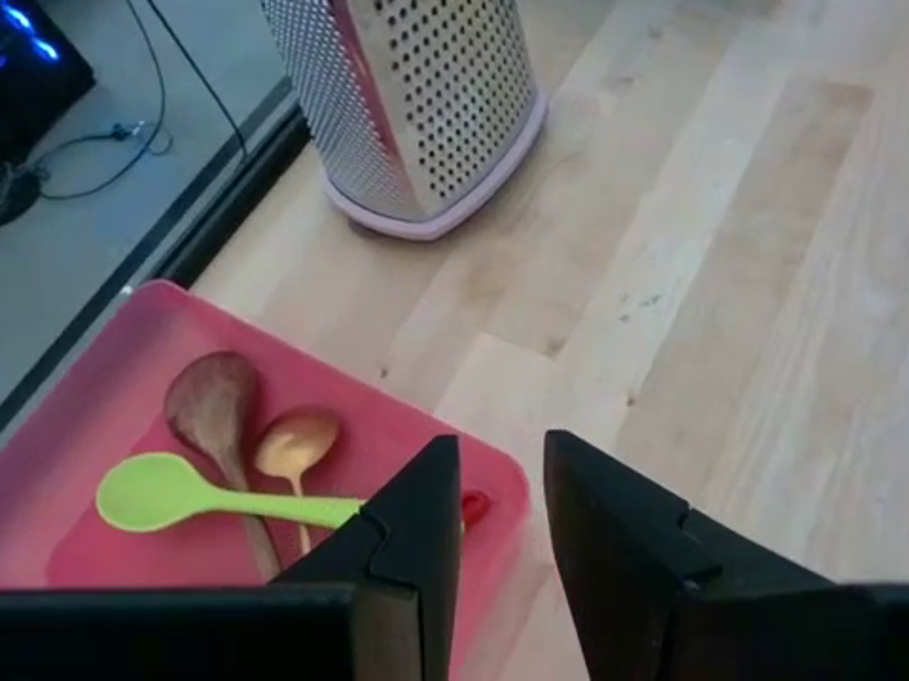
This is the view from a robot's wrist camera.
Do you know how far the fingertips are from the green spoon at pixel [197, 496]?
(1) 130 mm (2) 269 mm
2
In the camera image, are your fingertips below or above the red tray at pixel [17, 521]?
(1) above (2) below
1
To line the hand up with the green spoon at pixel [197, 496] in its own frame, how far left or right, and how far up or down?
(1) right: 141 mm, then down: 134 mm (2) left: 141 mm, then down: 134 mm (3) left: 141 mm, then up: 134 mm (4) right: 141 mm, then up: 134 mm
2
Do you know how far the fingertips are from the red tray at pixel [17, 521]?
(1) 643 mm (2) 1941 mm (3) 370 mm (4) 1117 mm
3
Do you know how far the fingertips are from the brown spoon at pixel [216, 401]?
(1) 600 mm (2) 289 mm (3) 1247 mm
2
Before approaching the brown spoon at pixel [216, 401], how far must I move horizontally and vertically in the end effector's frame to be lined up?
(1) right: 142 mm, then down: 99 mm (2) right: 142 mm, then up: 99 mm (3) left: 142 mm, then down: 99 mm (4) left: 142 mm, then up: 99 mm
3
